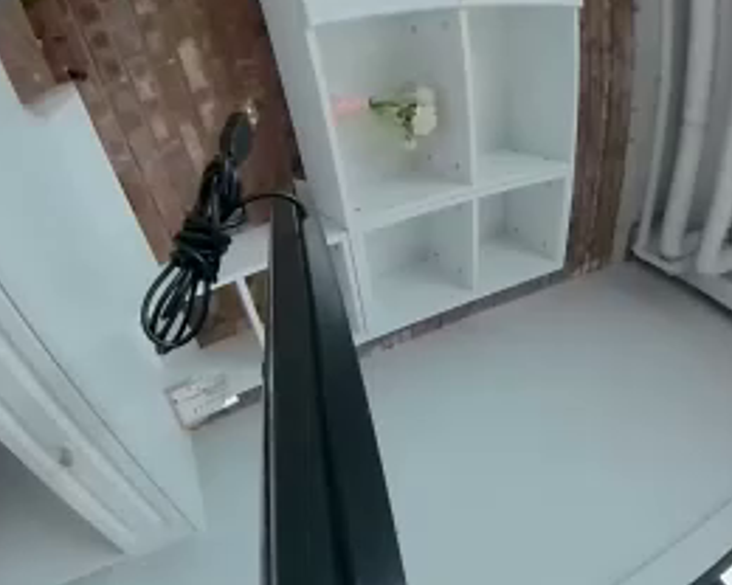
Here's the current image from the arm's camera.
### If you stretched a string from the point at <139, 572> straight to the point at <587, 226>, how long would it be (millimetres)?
About 2101 mm.

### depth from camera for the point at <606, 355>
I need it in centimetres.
About 145.6 cm.

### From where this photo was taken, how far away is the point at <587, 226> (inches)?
About 71.2 in.

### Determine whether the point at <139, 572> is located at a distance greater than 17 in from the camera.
Yes.

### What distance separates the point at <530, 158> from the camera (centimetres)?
About 124.6 cm.

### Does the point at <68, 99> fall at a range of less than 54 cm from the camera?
No.

